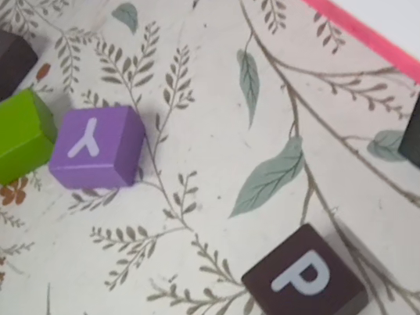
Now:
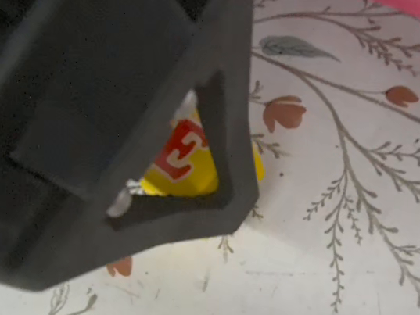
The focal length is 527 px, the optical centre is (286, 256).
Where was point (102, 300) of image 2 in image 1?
out of view
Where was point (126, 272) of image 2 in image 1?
out of view
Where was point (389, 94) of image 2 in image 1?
out of view
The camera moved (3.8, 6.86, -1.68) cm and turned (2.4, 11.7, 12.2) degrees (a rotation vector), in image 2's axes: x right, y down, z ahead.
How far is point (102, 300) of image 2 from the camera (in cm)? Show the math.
Same point in image 1: out of view, so can't triangulate
Depth ≈ 16.7 cm
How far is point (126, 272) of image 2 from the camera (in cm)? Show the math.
Same point in image 1: out of view, so can't triangulate
Depth ≈ 17.1 cm
